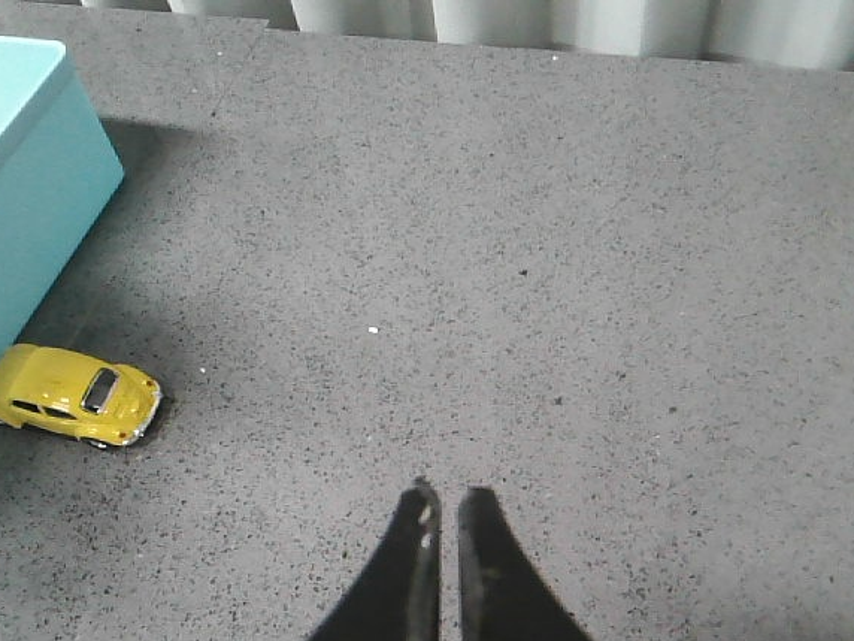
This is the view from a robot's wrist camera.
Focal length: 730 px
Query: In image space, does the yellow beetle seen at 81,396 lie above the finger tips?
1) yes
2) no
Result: 1
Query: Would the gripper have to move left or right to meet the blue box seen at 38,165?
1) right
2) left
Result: 2
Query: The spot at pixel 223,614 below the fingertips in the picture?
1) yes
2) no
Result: 1
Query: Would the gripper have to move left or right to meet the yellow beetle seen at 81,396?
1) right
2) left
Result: 2
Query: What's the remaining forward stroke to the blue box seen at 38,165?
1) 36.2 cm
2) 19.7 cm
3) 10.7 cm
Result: 1
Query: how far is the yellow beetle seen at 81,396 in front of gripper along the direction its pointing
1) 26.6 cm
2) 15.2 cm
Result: 1
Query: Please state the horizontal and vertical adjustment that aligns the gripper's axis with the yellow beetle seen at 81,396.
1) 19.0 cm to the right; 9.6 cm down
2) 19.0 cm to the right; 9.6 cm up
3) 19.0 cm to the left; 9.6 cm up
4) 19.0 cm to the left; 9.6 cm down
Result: 4
